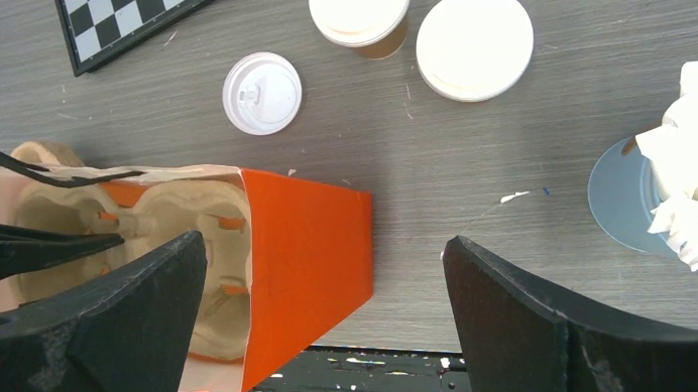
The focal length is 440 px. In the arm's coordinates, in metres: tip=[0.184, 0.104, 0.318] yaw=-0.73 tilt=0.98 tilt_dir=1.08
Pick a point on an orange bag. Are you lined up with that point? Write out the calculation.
Orange bag: pixel (309, 274)
Spot straight below the gripper: (430, 231)
Error right in the picture: about -0.064 m
Error up in the picture: about -0.028 m
Picture right, in the arm's axes = (cos(yaw), sin(yaw)) = (cos(-0.73), sin(-0.73)) = (0.745, -0.667)
Picture up, in the arm's axes = (-sin(yaw), cos(yaw)) = (0.667, 0.745)
Move = error right * picture right + error up * picture up = -0.064 * (0.745, -0.667) + (-0.028) * (0.667, 0.745) = (-0.066, 0.022) m
Goal = tip + move = (0.184, 0.104) + (-0.066, 0.022) = (0.118, 0.126) m
Distance to move = sqrt((-0.066)^2 + 0.022^2) = 0.070 m
Lined up (within 0.02 m)? 0.070 >= 0.02, so no
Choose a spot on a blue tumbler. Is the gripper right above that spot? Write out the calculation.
Blue tumbler: pixel (616, 198)
Spot straight below the gripper: (430, 231)
Error right in the picture: about 0.150 m
Error up in the picture: about 0.027 m
Picture right, in the arm's axes = (cos(yaw), sin(yaw)) = (cos(-0.73), sin(-0.73)) = (0.745, -0.667)
Picture up, in the arm's axes = (-sin(yaw), cos(yaw)) = (0.667, 0.745)
Move = error right * picture right + error up * picture up = 0.150 * (0.745, -0.667) + 0.027 * (0.667, 0.745) = (0.130, -0.080) m
Goal = tip + move = (0.184, 0.104) + (0.130, -0.080) = (0.314, 0.024) m
Distance to move = sqrt(0.130^2 + (-0.080)^2) = 0.153 m
Lined up (within 0.02 m)? 0.153 >= 0.02, so no
